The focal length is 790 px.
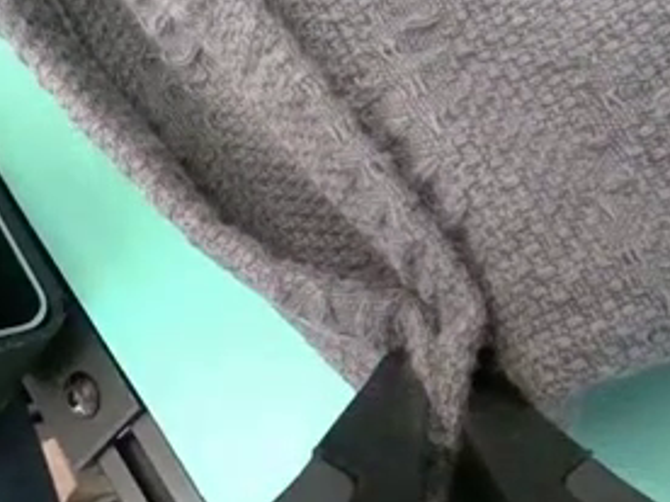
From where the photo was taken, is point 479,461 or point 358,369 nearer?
point 479,461

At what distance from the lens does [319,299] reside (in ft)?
0.365

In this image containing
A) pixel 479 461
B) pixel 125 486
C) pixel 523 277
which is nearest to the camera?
pixel 479 461

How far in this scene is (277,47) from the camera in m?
0.114

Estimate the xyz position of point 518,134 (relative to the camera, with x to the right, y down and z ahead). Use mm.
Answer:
(25, -16, 105)

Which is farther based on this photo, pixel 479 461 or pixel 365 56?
pixel 365 56

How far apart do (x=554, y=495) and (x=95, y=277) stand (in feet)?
0.319

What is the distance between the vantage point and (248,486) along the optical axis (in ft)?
0.411

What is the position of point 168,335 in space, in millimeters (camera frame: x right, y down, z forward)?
(-28, 14, 132)

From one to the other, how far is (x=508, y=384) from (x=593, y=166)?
0.031 meters

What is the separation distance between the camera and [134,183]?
0.123 meters

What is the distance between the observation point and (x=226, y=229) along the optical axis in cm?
11.9

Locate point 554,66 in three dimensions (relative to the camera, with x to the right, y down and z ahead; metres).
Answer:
(0.029, -0.024, 0.104)

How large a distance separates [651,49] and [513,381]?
46mm

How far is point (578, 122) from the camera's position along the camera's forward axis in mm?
102

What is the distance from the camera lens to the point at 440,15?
0.360ft

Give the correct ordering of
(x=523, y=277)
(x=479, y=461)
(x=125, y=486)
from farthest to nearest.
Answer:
1. (x=125, y=486)
2. (x=523, y=277)
3. (x=479, y=461)

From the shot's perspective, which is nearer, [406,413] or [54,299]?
[406,413]

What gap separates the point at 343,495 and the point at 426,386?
0.030m

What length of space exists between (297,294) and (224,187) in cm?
2.3

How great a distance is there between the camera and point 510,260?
10.3 cm

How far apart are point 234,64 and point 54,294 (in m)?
0.054

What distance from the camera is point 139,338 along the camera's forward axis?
13.5 centimetres
